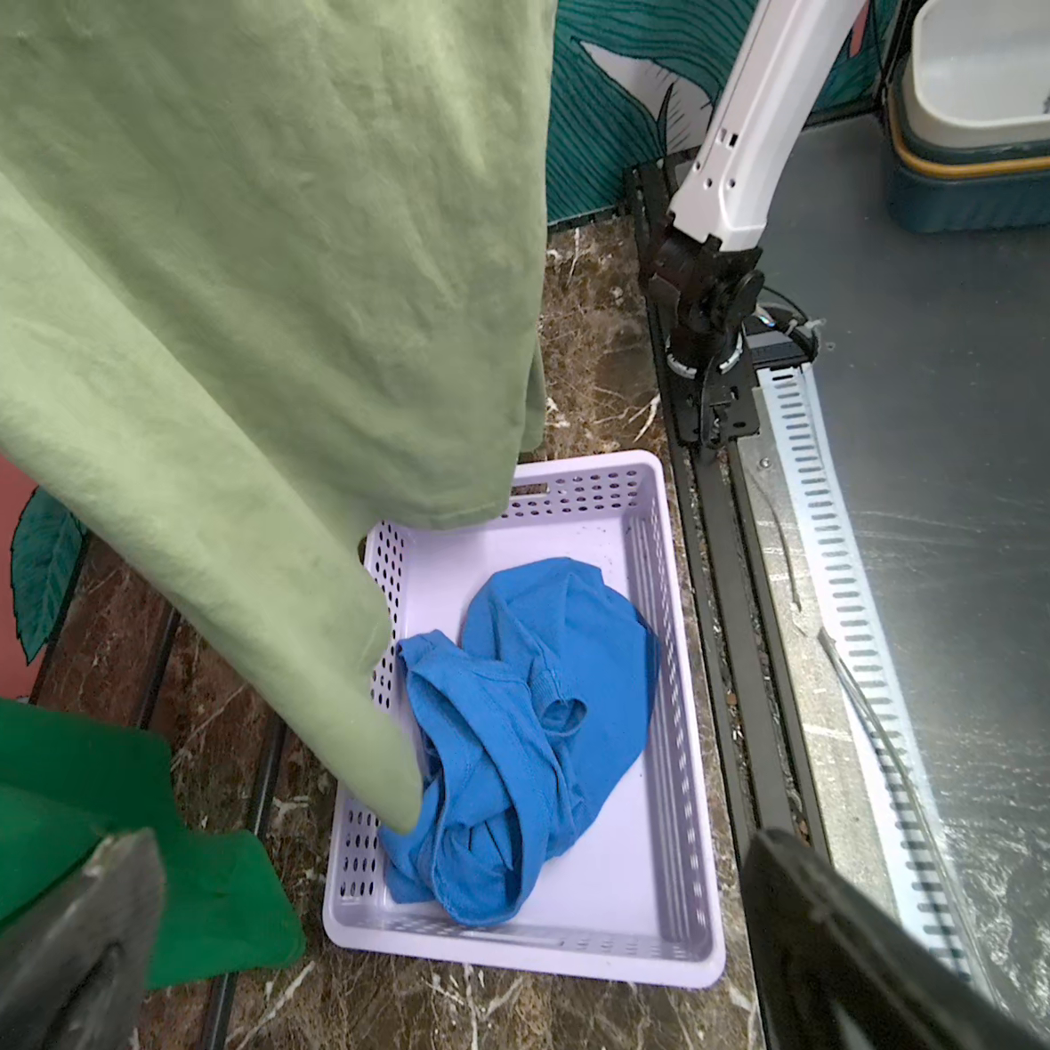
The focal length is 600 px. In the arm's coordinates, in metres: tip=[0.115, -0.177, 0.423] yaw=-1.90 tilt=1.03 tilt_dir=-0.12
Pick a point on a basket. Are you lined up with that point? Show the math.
Basket: pixel (622, 909)
Spot straight below the gripper: (631, 883)
Offset right in the image ~ -0.010 m
Offset up in the image ~ -0.015 m
Image right, in the arm's axes = (cos(yaw), sin(yaw)) = (cos(-1.90), sin(-1.90)) = (-0.323, -0.946)
Image up, in the arm's axes = (-sin(yaw), cos(yaw)) = (0.946, -0.323)
Move = offset right * image right + offset up * image up = -0.010 * (-0.323, -0.946) + (-0.015) * (0.946, -0.323) = (-0.011, 0.014) m
New position = tip + move = (0.115, -0.177) + (-0.011, 0.014) = (0.104, -0.163) m
Distance to move = sqrt((-0.011)**2 + 0.014**2) = 0.018 m
Lined up (within 0.02 m)? 0.018 < 0.02, so yes
